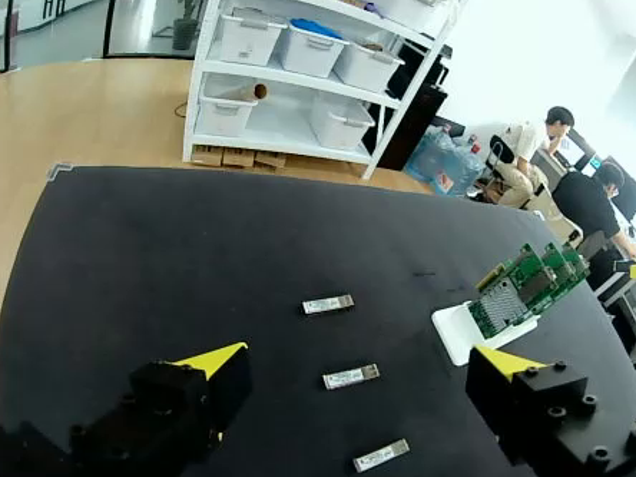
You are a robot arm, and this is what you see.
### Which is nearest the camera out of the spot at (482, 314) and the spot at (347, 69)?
The spot at (482, 314)

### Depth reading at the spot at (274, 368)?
262 millimeters

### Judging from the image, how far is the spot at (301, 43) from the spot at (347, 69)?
295 millimeters

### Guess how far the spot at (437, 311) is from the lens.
365 millimeters

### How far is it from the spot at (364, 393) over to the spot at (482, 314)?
175 millimeters

